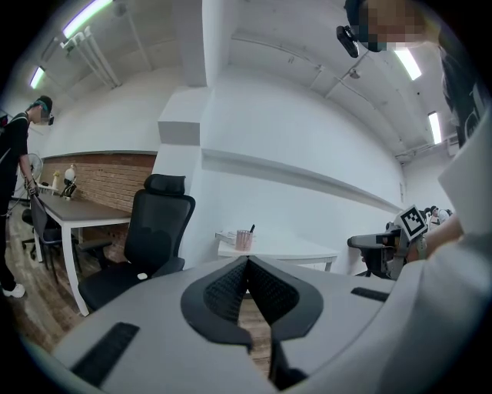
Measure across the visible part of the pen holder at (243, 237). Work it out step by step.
Physical span ≈ 10.1 cm
Edges: (242, 250), (245, 230)
Span in the image = √((245 − 242)² + (250 − 230)²) = 20 px
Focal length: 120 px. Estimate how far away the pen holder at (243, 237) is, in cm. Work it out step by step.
Depth = focal length × physical span ÷ span in the image = 120 × 10.1 ÷ 20 = 60.6 cm
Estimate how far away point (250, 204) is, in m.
1.171
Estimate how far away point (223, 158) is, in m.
1.173
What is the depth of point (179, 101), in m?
0.827
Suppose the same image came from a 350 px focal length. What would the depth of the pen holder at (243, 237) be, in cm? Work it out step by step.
Depth = focal length × physical span ÷ span in the image = 350 × 10.1 ÷ 20 = 176.8 cm
